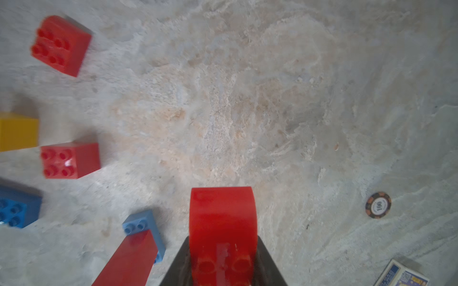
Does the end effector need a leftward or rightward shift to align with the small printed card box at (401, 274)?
Right.
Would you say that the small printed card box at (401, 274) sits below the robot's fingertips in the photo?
Yes.
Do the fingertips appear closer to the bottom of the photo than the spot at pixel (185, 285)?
No.
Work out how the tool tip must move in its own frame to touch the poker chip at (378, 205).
Right 9.6 in, down 3.8 in and forward 5.1 in.
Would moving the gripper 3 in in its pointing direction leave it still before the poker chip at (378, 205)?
Yes.
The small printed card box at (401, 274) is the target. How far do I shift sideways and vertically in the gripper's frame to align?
Right 11.4 in and down 7.7 in.
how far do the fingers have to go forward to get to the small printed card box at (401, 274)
3.5 in.
